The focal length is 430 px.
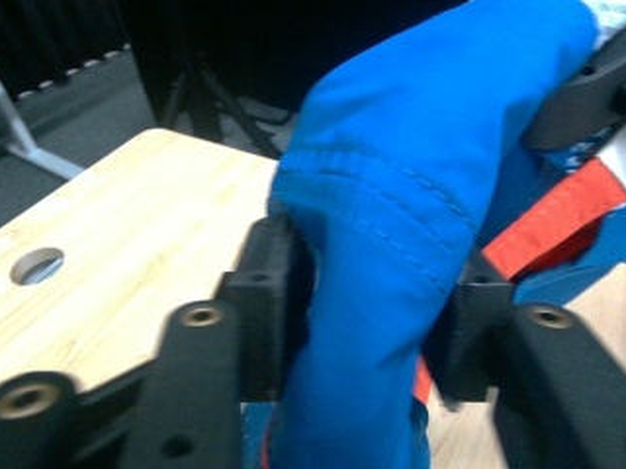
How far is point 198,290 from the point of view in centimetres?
38.4

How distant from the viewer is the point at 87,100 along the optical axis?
2.00m

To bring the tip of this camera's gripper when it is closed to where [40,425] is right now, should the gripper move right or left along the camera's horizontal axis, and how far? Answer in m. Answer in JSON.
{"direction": "left", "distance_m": 0.043}

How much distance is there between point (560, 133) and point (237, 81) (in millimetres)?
1665

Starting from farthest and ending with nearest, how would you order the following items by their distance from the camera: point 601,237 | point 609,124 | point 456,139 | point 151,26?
point 151,26, point 601,237, point 609,124, point 456,139

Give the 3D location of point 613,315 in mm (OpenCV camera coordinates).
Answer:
(245, 66, 344)

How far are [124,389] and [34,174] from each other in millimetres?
1844

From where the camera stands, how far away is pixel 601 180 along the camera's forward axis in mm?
107

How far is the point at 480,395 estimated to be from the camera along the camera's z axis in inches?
3.12

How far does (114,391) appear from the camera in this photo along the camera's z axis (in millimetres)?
64

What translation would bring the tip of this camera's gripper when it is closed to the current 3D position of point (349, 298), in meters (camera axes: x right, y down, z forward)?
(-0.003, 0.004, -0.036)

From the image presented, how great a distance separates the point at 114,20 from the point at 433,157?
2.64 metres

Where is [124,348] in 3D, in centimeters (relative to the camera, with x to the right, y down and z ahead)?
(-15.4, 9.3, 34.4)

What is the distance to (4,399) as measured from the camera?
56 mm

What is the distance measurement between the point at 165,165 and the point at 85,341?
0.25m

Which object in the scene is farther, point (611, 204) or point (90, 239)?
point (90, 239)

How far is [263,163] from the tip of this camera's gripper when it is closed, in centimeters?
42.8

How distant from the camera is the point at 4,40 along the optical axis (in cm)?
183.4

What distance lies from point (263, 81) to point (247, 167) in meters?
1.22

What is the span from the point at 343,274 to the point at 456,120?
35 millimetres

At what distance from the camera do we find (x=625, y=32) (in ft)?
0.32

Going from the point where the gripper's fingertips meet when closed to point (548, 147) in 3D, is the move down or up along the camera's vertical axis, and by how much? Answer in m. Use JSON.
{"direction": "up", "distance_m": 0.030}

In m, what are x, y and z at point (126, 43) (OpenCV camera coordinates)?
(-1.041, -1.064, 2.349)

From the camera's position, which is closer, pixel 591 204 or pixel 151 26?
pixel 591 204

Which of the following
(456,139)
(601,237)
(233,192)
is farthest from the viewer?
(233,192)

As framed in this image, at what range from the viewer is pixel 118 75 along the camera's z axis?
2.20 metres

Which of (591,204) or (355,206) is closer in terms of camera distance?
(355,206)
